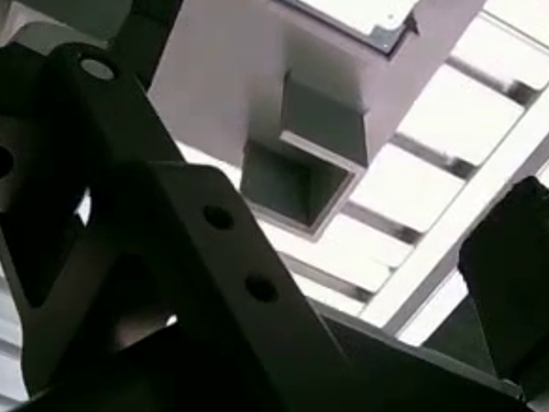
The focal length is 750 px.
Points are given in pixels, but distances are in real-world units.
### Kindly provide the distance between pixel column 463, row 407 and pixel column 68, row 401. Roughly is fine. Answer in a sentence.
Taking depth into account, pixel column 463, row 407 and pixel column 68, row 401 are 5 cm apart.

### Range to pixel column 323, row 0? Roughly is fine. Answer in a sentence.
From the viewpoint of this photo, pixel column 323, row 0 is 24 cm away.

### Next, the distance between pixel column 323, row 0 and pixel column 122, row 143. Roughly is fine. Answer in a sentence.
In the real scene, pixel column 323, row 0 and pixel column 122, row 143 are separated by 16 cm, point to point.

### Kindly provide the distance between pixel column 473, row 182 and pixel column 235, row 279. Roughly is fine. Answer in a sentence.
The segment joining pixel column 473, row 182 and pixel column 235, row 279 has a length of 25 cm.

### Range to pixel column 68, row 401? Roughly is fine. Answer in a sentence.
The z-distance from the camera to pixel column 68, row 401 is 7 cm.

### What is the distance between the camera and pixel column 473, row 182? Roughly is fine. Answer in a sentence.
From where the picture was taken, pixel column 473, row 182 is about 31 cm away.

